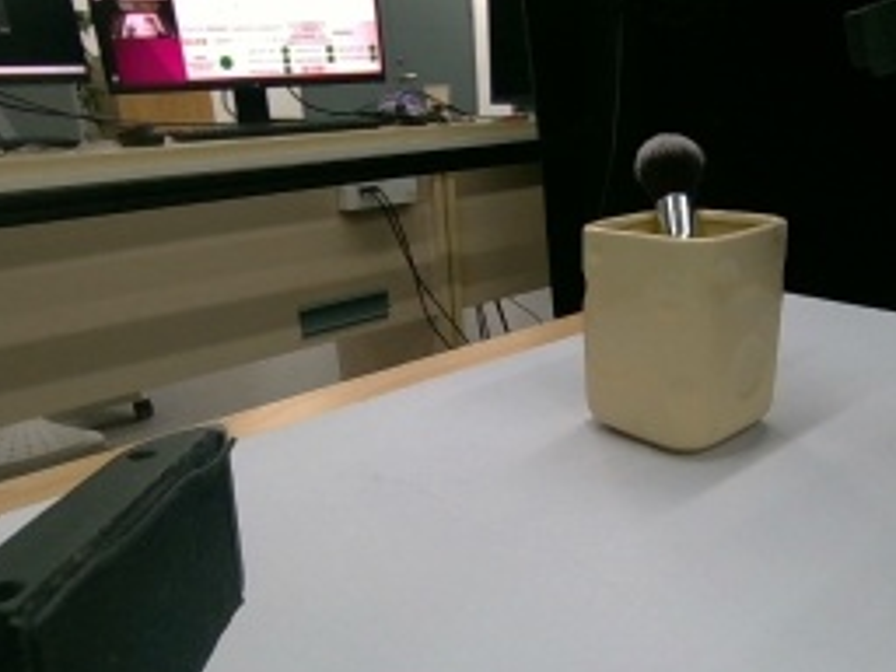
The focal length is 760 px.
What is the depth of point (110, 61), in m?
1.545
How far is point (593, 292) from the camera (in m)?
0.385
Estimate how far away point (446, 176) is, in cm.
165.8
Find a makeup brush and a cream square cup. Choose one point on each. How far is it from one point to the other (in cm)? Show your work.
Makeup brush: at (670, 159), depth ≈ 40.5 cm
Cream square cup: at (680, 309), depth ≈ 35.1 cm
Offset across the image ≈ 8.8 cm
Depth offset = 40.5 - 35.1 = 5.4 cm
Straight-line distance = √(offset across the image² + depth offset²) = √(8.8² + 5.4²) = 10.3 cm
